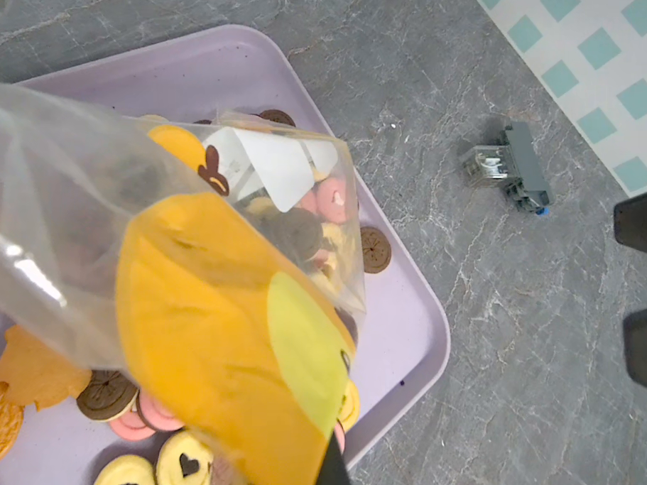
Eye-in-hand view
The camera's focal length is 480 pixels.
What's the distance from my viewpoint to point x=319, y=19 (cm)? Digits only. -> 39.1
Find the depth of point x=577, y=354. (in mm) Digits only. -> 389
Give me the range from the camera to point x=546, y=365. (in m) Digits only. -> 0.374
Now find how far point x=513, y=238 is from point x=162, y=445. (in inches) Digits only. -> 11.8
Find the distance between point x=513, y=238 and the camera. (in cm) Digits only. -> 40.2
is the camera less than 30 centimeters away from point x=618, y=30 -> no
